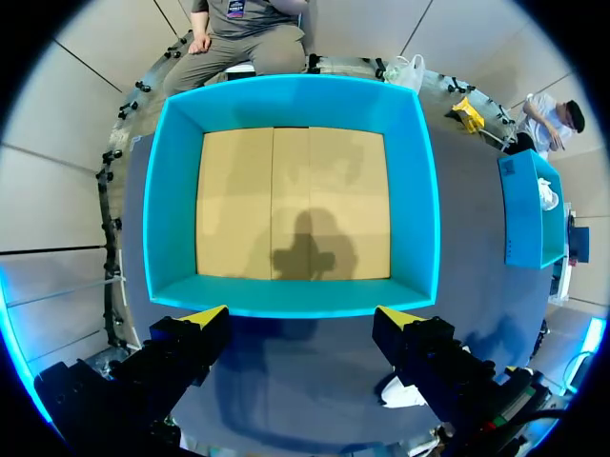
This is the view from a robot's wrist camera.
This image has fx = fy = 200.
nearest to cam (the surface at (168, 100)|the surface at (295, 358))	the surface at (168, 100)
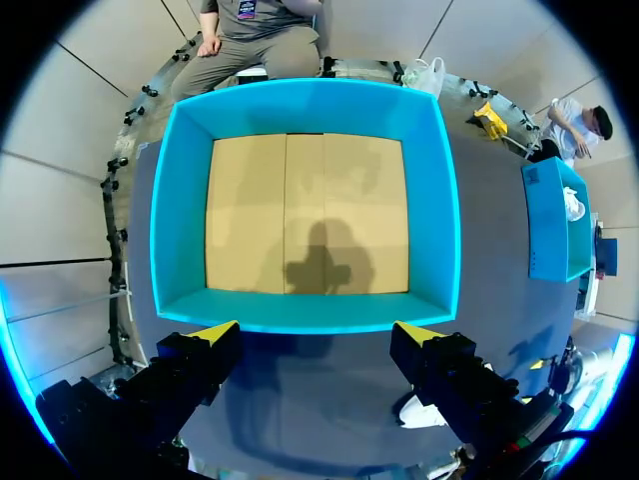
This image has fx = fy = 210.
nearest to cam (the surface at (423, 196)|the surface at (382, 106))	the surface at (382, 106)
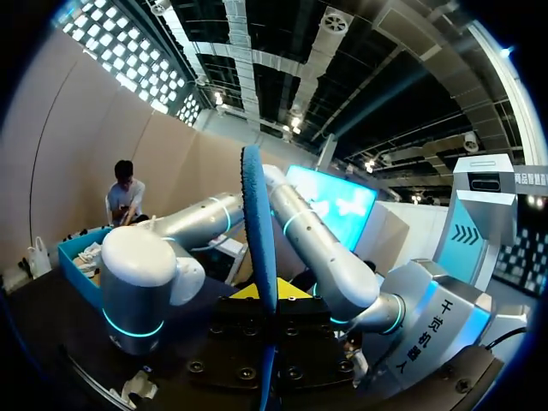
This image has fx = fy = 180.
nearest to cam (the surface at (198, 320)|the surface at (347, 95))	the surface at (198, 320)
